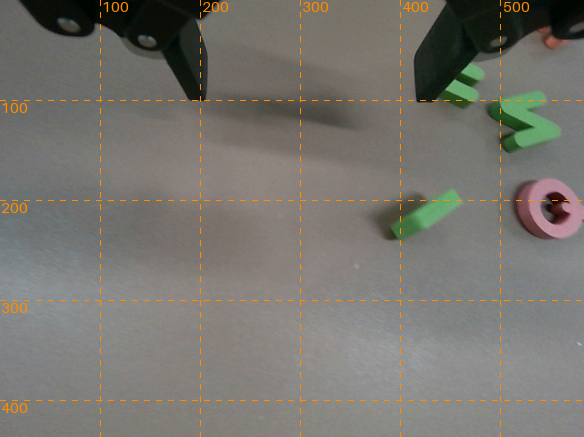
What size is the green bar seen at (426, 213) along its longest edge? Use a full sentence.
Lengthwise, the green bar seen at (426, 213) comes in at around 1.4 in.
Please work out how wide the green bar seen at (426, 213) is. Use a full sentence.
The green bar seen at (426, 213) has a width of 0.4 in.
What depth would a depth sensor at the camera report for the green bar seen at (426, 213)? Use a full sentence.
The green bar seen at (426, 213) lies at roughly 6.4 in from the camera.
